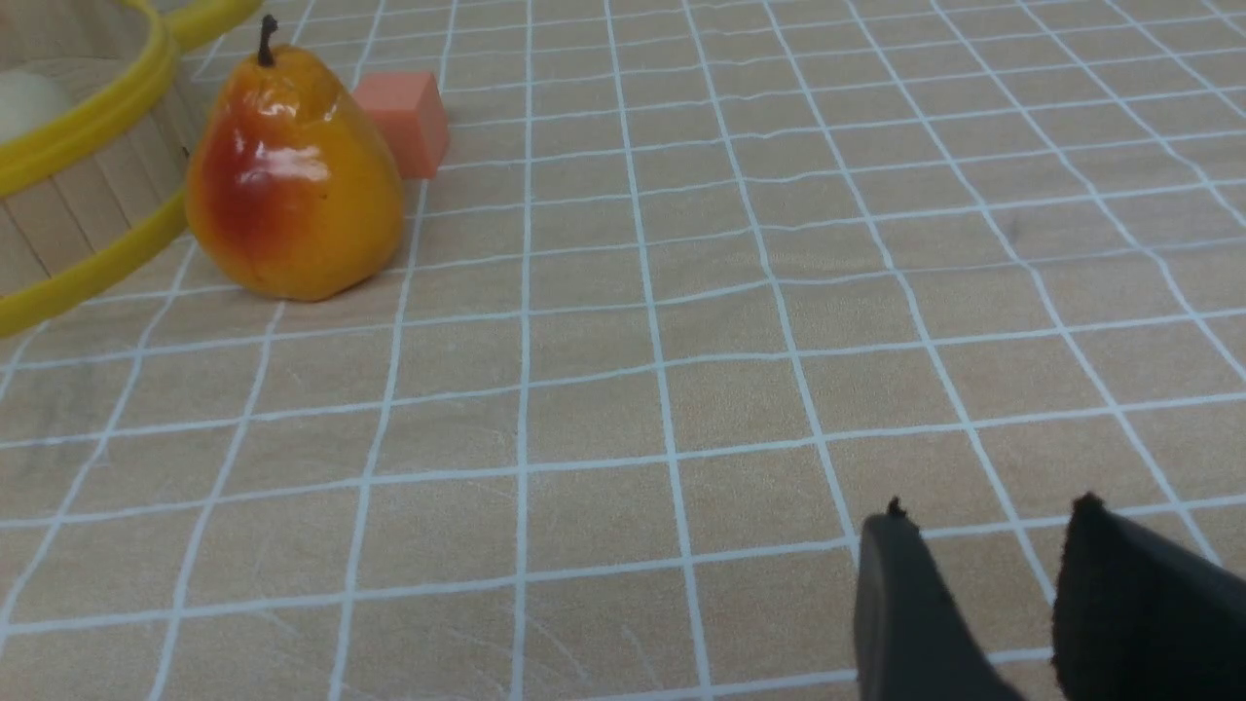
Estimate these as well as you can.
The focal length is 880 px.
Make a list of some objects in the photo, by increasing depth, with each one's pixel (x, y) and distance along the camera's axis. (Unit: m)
1. yellow rimmed basket: [89, 197], 0.360 m
2. white round object: [29, 102], 0.377 m
3. pink block: [407, 109], 0.395 m

